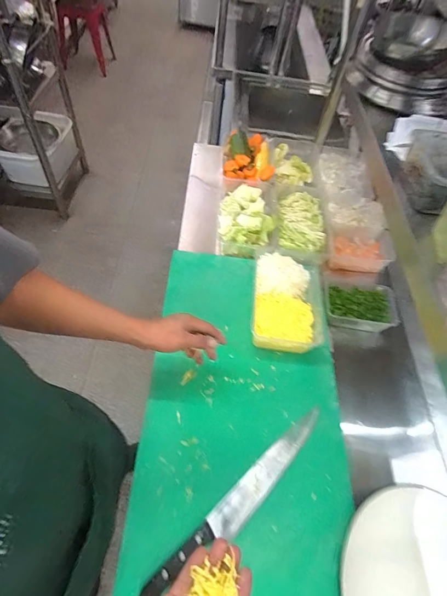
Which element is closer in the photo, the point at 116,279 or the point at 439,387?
the point at 439,387

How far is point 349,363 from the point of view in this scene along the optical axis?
2.753ft

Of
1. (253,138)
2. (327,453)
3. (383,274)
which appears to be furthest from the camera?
(253,138)

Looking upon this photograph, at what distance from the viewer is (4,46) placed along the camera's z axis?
1.245 m

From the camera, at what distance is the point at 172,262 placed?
2.801 ft

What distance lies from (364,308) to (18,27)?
169.4cm

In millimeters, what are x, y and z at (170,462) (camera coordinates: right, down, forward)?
(-98, 300, 602)

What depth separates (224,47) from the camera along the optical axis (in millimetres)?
1491

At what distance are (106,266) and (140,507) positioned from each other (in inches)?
60.80

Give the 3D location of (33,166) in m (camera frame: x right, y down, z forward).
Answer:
(-0.982, -0.679, 1.702)

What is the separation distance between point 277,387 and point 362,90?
30.20 inches

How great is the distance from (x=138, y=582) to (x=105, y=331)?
0.387 m

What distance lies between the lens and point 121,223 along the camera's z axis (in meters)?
2.037

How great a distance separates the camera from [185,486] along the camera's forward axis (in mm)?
579

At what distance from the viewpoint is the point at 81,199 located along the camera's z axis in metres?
2.088

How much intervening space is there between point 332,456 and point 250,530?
20.2 centimetres

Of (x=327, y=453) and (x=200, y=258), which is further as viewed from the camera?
(x=200, y=258)

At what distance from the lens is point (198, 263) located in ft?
2.773

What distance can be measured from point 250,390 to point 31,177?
171.3 centimetres

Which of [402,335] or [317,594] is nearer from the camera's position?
[317,594]

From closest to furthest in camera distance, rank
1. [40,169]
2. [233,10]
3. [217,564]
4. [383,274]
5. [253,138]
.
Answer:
[217,564] → [383,274] → [253,138] → [40,169] → [233,10]

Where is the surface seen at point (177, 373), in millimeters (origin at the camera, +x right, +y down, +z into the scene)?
(-96, 158, 692)

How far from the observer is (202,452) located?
617mm
